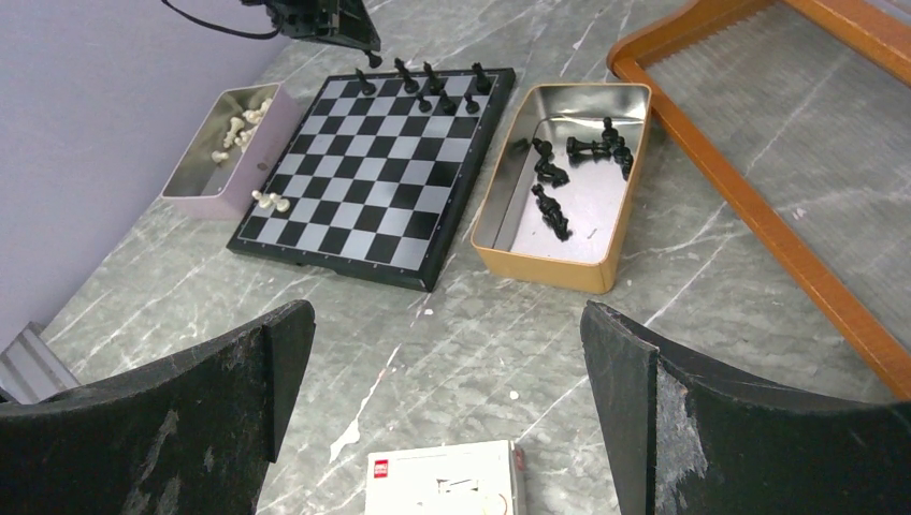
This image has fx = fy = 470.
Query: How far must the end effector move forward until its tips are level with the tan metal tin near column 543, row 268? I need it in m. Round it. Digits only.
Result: 0.16
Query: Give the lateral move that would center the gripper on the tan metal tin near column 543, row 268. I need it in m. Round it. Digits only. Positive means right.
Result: +0.07
